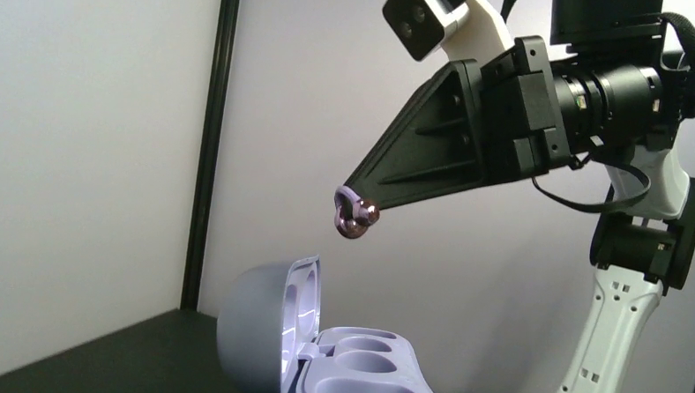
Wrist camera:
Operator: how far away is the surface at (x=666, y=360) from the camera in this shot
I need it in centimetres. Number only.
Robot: 60.5
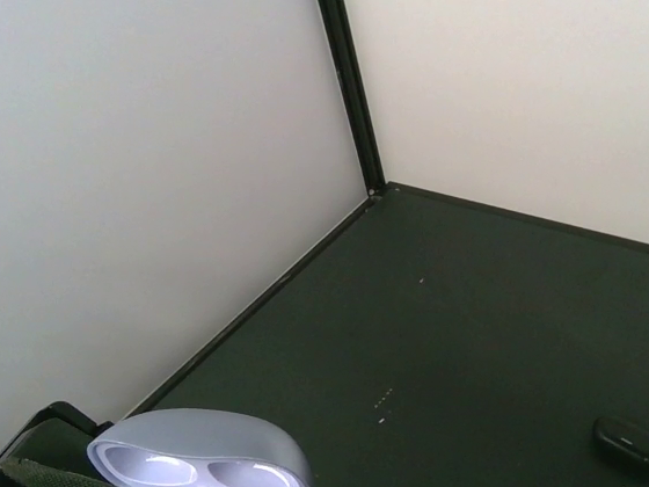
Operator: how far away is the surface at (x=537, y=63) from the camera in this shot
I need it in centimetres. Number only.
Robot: 62.4
